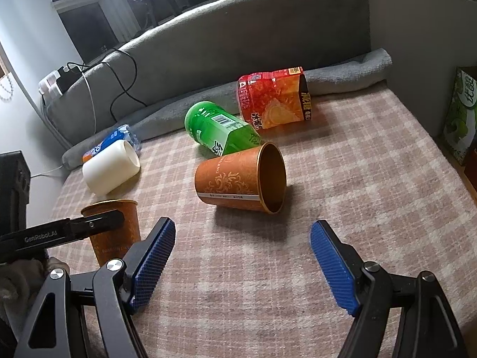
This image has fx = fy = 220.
Query: Between the white cup and the green bottle at [220, 130], which has the larger pixel column number, counting from the image's left edge: the white cup or the green bottle at [220, 130]?
Result: the green bottle
Query: Which sideways nudge to the white cup is the risky one with the green bottle at [220, 130] nearby, left or right from the camera's view?
Result: right
